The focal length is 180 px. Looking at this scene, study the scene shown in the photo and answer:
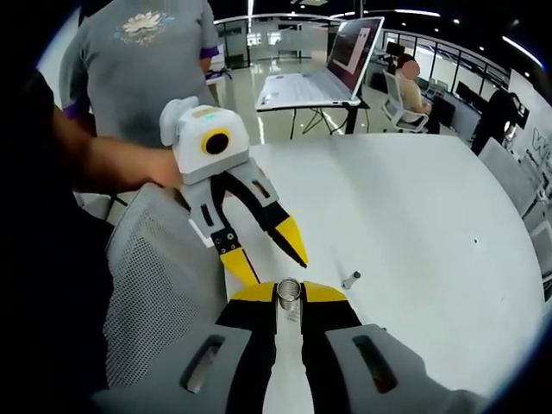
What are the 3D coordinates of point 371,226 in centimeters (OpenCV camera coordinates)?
(17.5, 4.7, 33.4)

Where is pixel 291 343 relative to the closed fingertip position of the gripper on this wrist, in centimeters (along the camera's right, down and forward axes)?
(0.8, 14.2, 8.2)

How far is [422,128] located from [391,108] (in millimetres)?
432

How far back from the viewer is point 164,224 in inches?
8.49

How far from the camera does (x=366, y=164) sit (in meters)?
0.461

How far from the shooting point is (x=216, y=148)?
0.503ft

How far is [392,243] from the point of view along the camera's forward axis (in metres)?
0.304

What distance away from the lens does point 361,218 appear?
34.7cm

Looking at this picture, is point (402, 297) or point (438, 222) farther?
point (438, 222)

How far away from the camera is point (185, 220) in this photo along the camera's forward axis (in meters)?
0.256

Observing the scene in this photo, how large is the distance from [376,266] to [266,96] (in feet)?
1.614

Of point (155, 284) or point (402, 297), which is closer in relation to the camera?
point (155, 284)

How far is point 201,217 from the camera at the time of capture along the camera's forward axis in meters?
0.162

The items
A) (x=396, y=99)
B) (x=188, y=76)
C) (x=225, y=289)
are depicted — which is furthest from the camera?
(x=396, y=99)

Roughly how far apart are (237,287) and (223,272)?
4.8 centimetres

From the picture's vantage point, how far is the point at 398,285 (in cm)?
25.0

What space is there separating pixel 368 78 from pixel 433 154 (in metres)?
4.741

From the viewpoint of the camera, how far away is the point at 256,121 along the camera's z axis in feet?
7.943

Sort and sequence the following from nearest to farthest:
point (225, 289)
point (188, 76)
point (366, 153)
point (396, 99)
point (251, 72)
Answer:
point (225, 289), point (188, 76), point (366, 153), point (396, 99), point (251, 72)

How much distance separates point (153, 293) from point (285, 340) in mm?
192

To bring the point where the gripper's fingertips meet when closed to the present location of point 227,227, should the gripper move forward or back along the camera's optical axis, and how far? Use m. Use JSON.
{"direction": "forward", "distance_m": 0.039}

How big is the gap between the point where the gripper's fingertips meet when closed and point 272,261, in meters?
0.178

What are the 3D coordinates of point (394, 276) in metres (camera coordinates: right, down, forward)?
(0.196, 0.130, 0.262)

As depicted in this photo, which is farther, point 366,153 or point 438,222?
point 366,153

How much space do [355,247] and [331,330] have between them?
0.277 m

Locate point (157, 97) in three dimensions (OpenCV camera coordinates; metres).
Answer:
(-0.275, -0.229, 0.278)

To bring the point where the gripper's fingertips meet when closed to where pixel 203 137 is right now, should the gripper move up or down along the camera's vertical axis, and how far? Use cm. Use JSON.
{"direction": "up", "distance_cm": 11.7}
